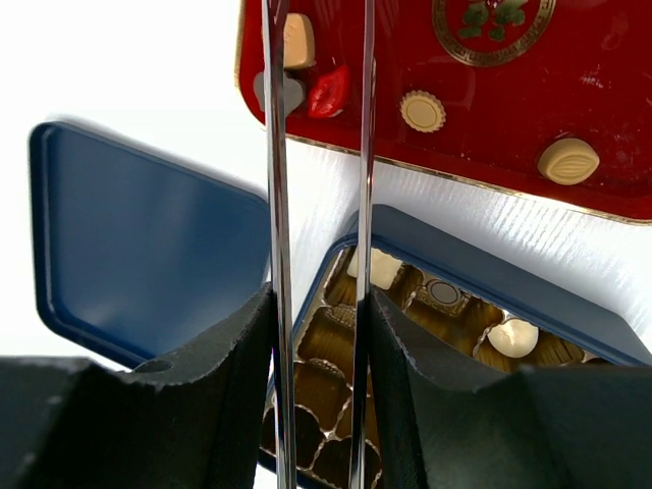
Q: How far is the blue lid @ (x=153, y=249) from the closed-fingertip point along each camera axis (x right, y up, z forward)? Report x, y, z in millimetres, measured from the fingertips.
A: (-126, 14, 144)
